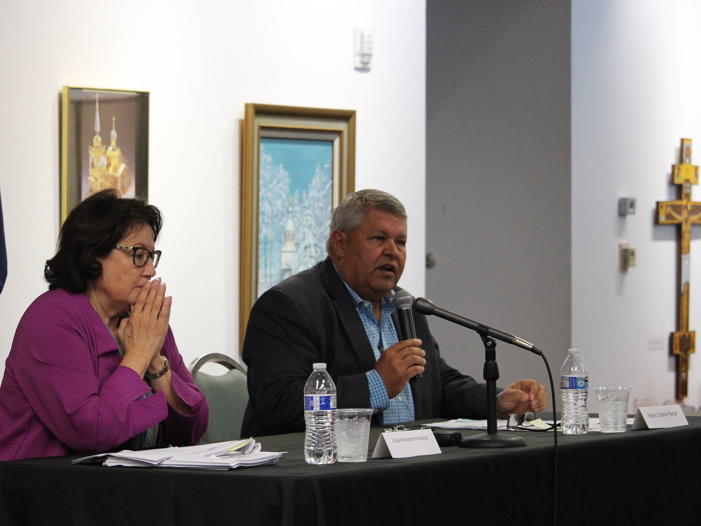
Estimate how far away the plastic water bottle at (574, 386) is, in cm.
482.4
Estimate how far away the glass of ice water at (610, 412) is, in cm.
483.2
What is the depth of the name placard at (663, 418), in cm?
506.2
